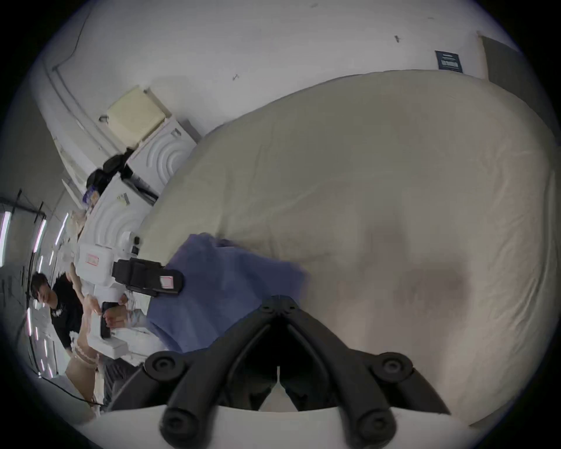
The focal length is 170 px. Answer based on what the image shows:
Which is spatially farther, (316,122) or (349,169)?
(316,122)

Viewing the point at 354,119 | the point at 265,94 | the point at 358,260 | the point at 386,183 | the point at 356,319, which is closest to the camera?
the point at 356,319

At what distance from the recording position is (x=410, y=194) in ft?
0.535

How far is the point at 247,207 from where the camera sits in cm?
29.6

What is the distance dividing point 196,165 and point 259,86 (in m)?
0.653

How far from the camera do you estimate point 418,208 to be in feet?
0.491

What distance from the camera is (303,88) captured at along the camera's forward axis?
0.751 metres

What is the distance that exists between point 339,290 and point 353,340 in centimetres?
5.4

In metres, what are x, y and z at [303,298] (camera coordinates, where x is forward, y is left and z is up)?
(0.169, -0.025, -0.080)

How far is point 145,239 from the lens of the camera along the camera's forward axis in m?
0.574

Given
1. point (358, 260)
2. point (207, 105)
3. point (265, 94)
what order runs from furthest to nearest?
point (207, 105)
point (265, 94)
point (358, 260)

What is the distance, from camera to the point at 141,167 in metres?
0.808

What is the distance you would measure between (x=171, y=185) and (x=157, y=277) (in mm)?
761

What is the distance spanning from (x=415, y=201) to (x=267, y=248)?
0.202 metres

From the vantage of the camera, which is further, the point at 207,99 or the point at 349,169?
the point at 207,99

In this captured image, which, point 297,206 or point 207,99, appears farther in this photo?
point 207,99

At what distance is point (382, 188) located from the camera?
0.187 meters

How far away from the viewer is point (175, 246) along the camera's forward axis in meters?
0.368

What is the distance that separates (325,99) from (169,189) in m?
0.829

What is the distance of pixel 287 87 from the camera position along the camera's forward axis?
771 mm

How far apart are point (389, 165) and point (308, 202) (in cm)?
13.5

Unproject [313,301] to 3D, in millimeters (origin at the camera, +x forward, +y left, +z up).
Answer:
(161, -35, -80)

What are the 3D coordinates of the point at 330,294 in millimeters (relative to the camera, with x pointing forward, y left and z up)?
(157, -52, -72)
